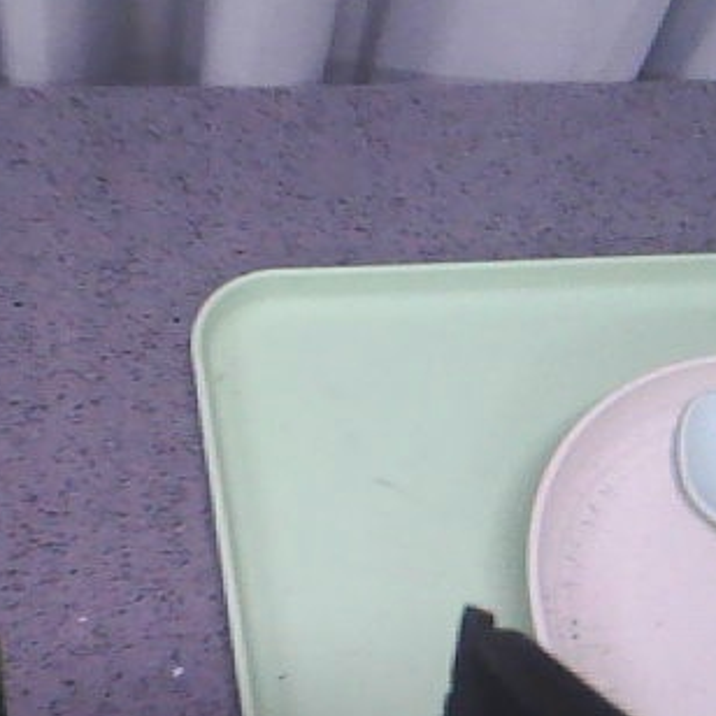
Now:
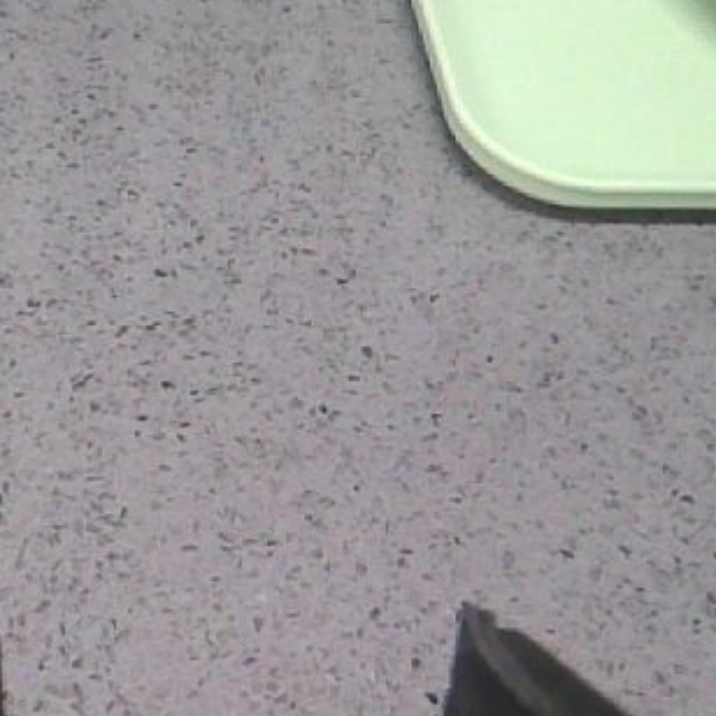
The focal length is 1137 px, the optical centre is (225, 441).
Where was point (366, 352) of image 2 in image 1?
out of view
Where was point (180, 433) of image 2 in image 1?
out of view
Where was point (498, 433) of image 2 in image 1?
out of view
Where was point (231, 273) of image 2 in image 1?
out of view
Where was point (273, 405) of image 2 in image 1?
out of view
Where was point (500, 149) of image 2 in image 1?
out of view
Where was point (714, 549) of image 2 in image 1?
out of view
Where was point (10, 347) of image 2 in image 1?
out of view
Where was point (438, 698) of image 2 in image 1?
out of view
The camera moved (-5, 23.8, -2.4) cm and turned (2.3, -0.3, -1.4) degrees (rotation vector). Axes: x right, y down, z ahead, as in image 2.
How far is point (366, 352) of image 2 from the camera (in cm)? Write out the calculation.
In image 1: out of view, so can't triangulate
Estimated depth ≈ 26.7 cm
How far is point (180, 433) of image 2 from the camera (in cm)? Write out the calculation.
In image 1: out of view, so can't triangulate
Estimated depth ≈ 24.8 cm
